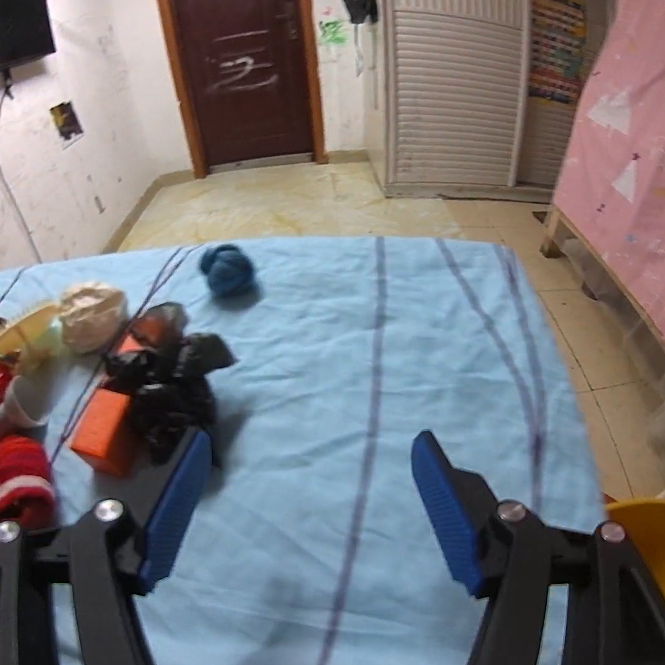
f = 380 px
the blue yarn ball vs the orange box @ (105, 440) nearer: The orange box.
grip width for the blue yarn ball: 3.1 cm.
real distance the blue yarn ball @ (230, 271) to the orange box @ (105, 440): 12.9 cm.
